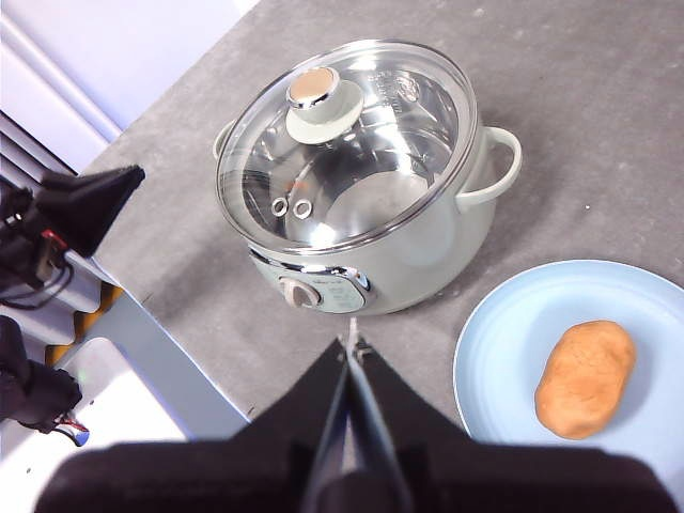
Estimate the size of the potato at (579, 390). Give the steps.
Physical size ≈ 8.9 cm
Endpoints: (562, 436), (607, 321)
Apparent size = sqrt((607 - 562)^2 + (436 - 321)^2) = 123 px
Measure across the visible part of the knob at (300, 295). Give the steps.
Physical size ≈ 3.6 cm
Endpoints: (280, 286), (318, 303)
Apparent size = sqrt((318 - 280)^2 + (303 - 286)^2) = 42 px
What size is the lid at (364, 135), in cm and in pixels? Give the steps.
Physical size ≈ 23.9 cm
Endpoints: (227, 217), (464, 77)
Apparent size = sqrt((464 - 227)^2 + (217 - 77)^2) = 275 px
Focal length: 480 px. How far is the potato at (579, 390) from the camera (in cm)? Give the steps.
Distance = focal length * physical size / apparent size = 480 * 8.9 / 123 = 34.7 cm
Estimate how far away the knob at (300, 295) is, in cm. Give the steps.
Distance = focal length * physical size / apparent size = 480 * 3.6 / 42 = 41.1 cm
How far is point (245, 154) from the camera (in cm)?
46.7
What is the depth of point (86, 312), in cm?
169.8
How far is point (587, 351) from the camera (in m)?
0.338
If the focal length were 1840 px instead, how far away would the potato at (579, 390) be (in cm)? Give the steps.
Distance = focal length * physical size / apparent size = 1840 * 8.9 / 123 = 133.1 cm
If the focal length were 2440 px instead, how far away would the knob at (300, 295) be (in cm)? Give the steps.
Distance = focal length * physical size / apparent size = 2440 * 3.6 / 42 = 209.1 cm
